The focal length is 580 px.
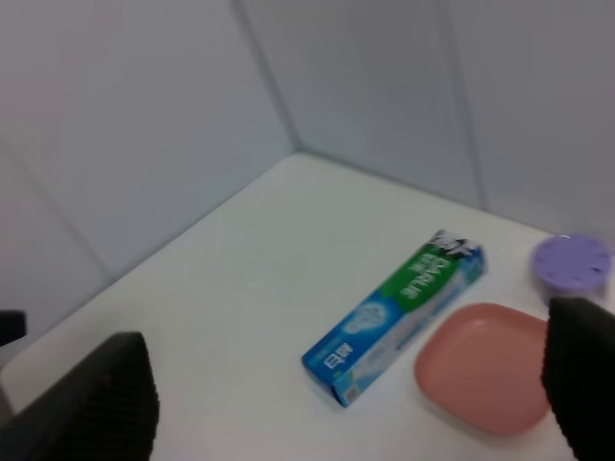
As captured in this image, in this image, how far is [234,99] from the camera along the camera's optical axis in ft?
3.054

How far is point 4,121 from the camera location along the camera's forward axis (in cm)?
73.6

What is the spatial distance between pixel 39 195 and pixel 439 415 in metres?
0.587

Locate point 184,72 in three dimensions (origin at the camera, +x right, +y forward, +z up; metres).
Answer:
(-0.183, 0.862, 0.233)

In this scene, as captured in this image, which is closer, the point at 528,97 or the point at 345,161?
the point at 528,97

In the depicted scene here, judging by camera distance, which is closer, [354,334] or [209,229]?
[354,334]

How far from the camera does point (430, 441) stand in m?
0.540

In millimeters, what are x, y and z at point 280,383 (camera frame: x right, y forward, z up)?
(-32, 641, -167)

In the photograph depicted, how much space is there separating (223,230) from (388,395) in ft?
1.372

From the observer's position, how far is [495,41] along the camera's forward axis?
539mm

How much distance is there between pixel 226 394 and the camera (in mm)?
653

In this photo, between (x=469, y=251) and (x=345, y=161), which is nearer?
(x=469, y=251)

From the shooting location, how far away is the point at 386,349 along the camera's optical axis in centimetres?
60.7

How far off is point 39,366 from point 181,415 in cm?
25.9

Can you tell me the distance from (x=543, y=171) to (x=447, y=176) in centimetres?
15.3

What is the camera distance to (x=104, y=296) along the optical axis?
865 millimetres

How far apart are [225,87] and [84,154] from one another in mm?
236

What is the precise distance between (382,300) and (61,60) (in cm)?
50.4

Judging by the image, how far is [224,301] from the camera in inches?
30.65

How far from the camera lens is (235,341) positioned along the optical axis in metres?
0.713

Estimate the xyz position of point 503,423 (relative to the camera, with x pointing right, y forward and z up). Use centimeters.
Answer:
(17.3, 52.9, -17.2)
